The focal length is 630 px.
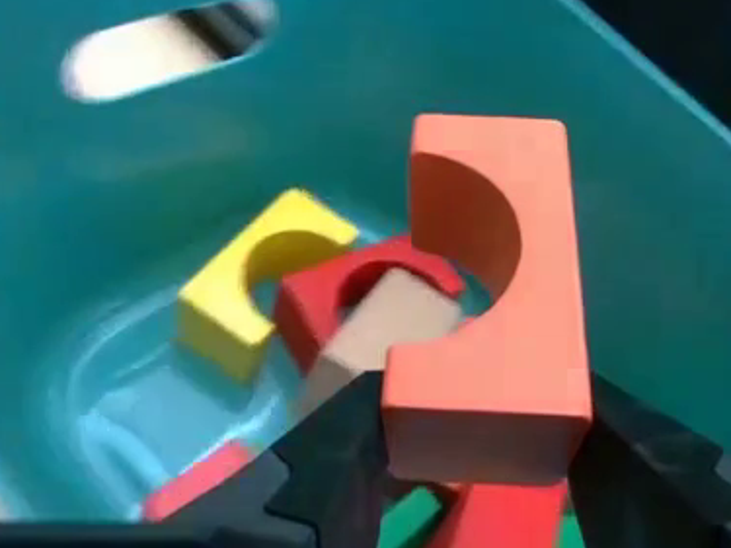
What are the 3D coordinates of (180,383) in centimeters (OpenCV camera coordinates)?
(-6.0, 3.6, 21.1)

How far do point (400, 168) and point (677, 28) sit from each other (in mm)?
1057

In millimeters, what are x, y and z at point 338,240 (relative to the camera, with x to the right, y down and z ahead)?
(-9, -12, 226)

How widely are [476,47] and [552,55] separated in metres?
0.025

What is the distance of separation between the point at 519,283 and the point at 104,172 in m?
0.131

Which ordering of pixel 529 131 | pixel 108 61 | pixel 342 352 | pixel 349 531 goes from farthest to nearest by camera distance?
1. pixel 108 61
2. pixel 342 352
3. pixel 529 131
4. pixel 349 531

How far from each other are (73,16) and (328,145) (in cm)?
10.4

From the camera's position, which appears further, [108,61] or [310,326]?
[108,61]

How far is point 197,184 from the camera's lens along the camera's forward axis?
0.696 ft

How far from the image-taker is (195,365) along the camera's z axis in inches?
8.50

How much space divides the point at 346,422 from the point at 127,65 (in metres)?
0.253

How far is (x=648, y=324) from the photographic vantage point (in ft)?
0.682

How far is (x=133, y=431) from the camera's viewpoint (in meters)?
0.199

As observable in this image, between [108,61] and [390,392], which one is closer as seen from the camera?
[390,392]

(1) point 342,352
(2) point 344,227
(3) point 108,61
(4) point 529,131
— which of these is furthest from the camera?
(3) point 108,61

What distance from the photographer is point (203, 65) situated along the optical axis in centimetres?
29.9

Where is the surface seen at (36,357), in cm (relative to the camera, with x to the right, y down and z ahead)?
(-9.6, 2.5, 19.2)

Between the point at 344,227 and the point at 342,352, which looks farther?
the point at 344,227

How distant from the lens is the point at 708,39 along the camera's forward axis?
3.465 ft

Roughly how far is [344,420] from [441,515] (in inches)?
4.48

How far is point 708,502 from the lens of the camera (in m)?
0.060

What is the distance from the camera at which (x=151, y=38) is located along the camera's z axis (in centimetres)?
30.0

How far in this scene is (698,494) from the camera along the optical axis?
0.201ft
